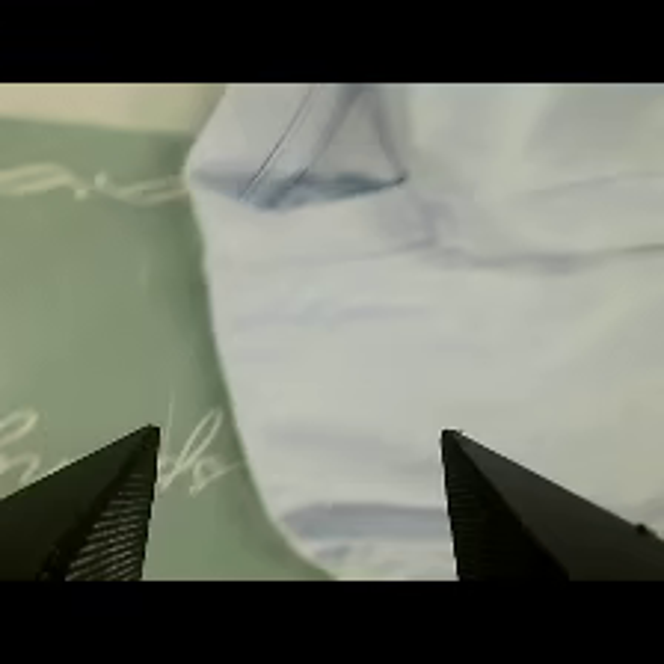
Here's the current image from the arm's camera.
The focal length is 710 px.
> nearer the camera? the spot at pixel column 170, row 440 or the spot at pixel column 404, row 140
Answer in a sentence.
Pretty sure it's the spot at pixel column 404, row 140.
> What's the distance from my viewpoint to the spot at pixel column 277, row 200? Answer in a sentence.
The camera is 220 millimeters from the spot at pixel column 277, row 200.
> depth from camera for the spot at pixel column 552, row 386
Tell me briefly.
Somewhere near 282 millimeters.
